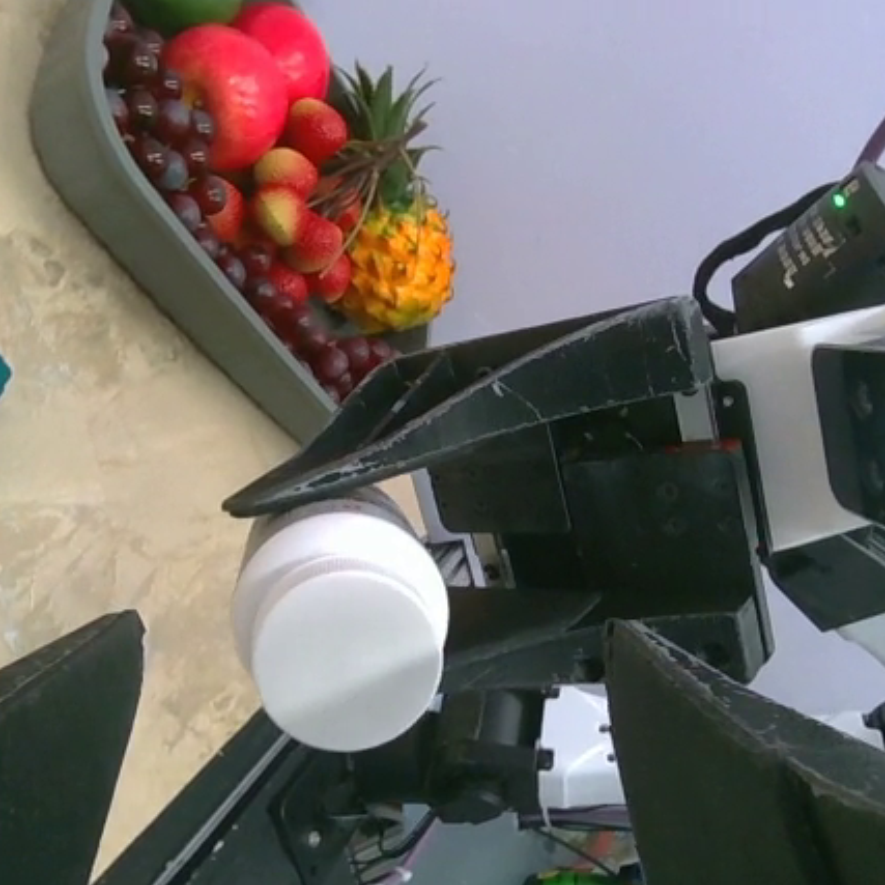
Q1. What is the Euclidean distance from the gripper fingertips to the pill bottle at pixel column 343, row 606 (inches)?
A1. Estimated at 0.6 in.

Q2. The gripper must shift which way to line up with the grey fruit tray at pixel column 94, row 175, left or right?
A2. It's left for the grey fruit tray at pixel column 94, row 175.

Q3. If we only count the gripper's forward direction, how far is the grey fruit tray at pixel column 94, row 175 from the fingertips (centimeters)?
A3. About 29.0 cm.

